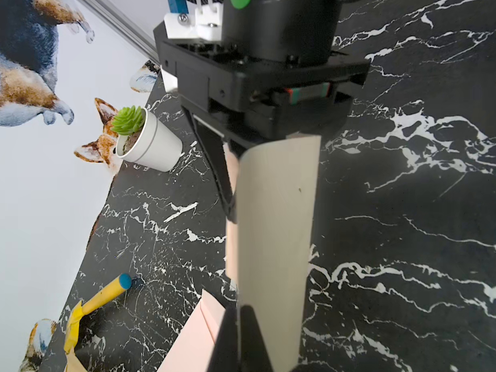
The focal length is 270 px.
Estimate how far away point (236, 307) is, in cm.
9.2
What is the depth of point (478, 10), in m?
0.26
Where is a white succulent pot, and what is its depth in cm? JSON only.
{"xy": [157, 149], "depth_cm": 45.5}
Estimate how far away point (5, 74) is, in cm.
54.1
